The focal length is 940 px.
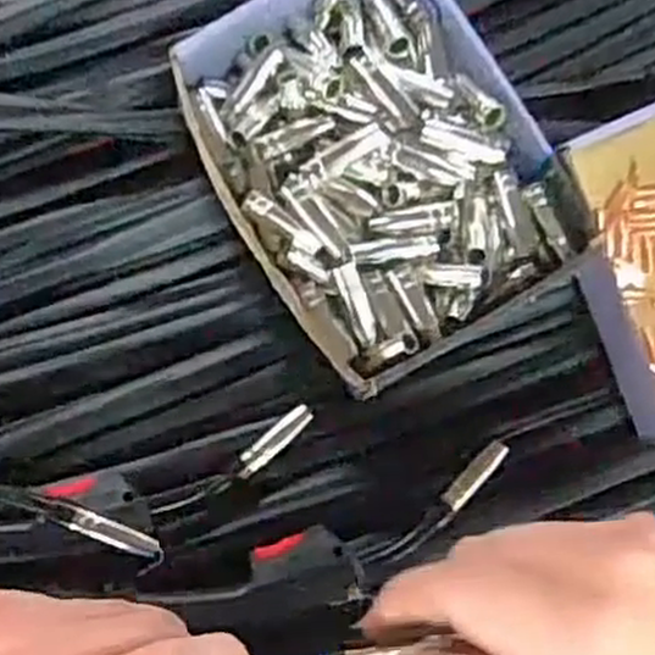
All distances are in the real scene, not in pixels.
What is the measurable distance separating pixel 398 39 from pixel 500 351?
21.1 centimetres

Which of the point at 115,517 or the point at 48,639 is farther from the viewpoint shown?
the point at 115,517

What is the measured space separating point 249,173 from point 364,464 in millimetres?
198

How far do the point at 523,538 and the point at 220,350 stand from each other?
36.7 centimetres

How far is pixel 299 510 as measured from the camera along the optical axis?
59.0 centimetres

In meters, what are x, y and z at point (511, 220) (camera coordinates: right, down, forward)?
(0.113, -0.065, 0.605)

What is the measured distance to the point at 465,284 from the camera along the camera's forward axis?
0.60m

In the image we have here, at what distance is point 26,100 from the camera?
67.9 cm

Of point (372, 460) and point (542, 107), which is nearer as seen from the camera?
point (372, 460)

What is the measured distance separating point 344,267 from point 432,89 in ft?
0.42

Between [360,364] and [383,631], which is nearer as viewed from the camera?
[383,631]

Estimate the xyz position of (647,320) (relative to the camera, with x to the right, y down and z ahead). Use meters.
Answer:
(0.211, -0.003, 0.644)

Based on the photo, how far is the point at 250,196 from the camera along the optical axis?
0.60 meters

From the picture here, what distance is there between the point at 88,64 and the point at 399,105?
231 mm

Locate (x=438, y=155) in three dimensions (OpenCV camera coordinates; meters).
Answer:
(0.070, -0.108, 0.627)

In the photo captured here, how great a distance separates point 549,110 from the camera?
696mm

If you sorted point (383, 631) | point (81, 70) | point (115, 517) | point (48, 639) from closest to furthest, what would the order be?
point (48, 639)
point (383, 631)
point (115, 517)
point (81, 70)

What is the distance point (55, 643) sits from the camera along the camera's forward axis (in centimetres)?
27.3

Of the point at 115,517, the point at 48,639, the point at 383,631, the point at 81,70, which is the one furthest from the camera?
the point at 81,70

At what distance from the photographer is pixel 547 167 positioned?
607mm

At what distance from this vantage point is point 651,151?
25.52 inches

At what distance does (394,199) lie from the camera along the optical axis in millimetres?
611

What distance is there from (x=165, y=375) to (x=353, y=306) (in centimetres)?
13.4
